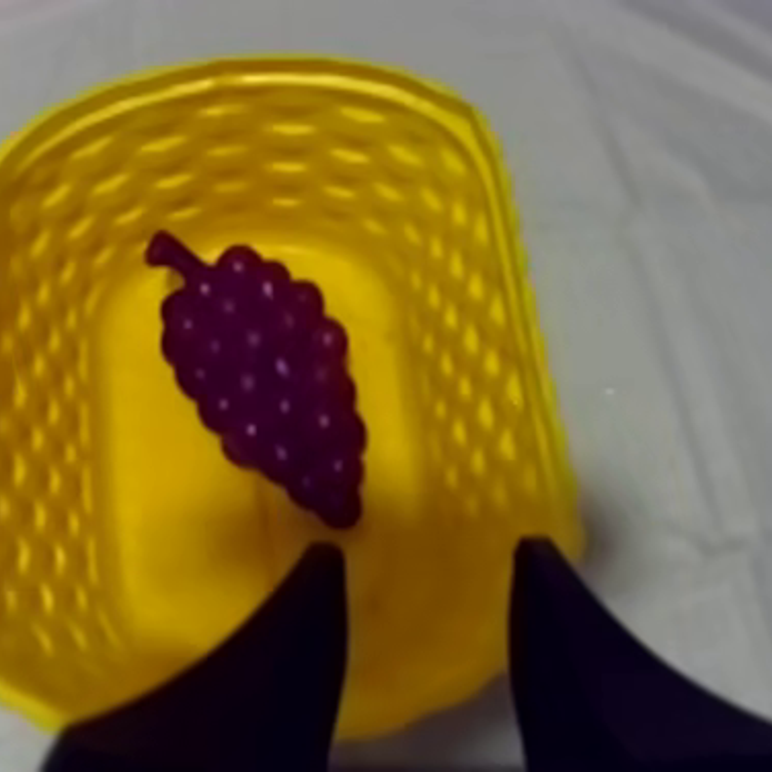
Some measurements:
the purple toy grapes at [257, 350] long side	11 centimetres
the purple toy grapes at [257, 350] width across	6 centimetres
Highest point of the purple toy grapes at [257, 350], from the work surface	5 centimetres
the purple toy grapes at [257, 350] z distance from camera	27 centimetres
